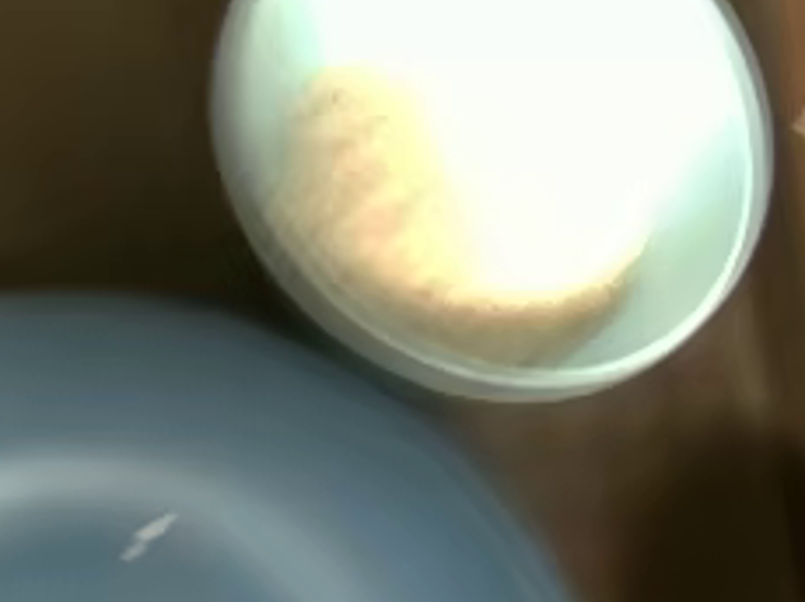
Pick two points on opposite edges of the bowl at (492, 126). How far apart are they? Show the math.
Real size ≈ 12.1 cm
Edge pixels: (215, 126), (768, 126)
Size in pixels = 768 − 215 = 553 px
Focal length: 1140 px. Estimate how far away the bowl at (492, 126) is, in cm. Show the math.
Distance = focal length × real size / size in pixels = 1140 × 12.1 / 553 = 24.9 cm
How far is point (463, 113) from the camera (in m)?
0.278
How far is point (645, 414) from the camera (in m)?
0.290
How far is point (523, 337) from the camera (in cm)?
27.2
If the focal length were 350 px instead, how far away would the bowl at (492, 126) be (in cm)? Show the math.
Distance = focal length × real size / size in pixels = 350 × 12.1 / 553 = 7.7 cm
